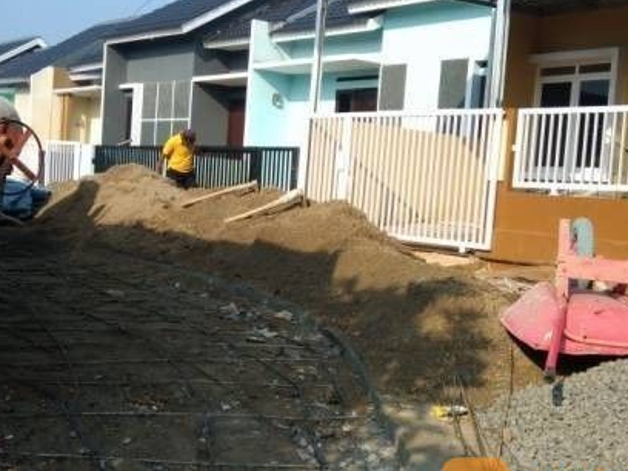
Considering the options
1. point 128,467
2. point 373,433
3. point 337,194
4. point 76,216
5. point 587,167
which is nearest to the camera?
point 128,467

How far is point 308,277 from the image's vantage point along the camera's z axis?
9115 millimetres

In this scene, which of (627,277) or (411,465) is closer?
(411,465)

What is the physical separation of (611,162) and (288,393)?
5180 millimetres

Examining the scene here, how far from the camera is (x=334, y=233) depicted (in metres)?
9.97

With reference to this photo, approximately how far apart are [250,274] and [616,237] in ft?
12.3

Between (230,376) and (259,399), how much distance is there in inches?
16.5

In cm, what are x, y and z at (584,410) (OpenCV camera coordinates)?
(158, 102, 550)

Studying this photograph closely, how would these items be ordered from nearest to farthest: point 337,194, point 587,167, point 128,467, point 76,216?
point 128,467 → point 587,167 → point 337,194 → point 76,216

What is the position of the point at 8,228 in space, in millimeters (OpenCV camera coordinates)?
(-4701, -107, 14316)

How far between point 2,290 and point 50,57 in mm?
26501

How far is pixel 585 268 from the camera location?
20.2 feet

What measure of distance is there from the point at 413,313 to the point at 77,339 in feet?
8.34

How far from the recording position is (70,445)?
188 inches

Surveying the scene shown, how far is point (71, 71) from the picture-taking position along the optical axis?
90.7ft

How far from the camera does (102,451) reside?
476cm

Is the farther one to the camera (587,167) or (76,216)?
(76,216)

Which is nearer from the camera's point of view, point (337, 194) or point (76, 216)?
point (337, 194)

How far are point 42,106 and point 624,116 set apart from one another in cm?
2249

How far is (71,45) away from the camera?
3321 centimetres

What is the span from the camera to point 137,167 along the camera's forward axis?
51.6 ft

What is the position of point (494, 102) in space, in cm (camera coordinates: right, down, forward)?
(209, -154, 1088)

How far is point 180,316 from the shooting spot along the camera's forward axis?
785 cm
